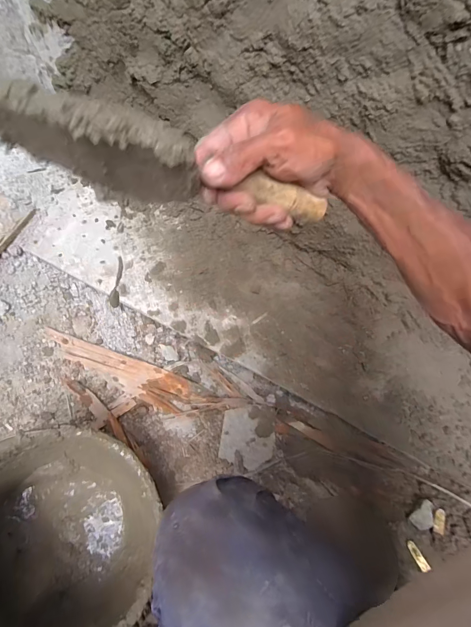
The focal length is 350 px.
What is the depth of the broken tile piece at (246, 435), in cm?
67.4
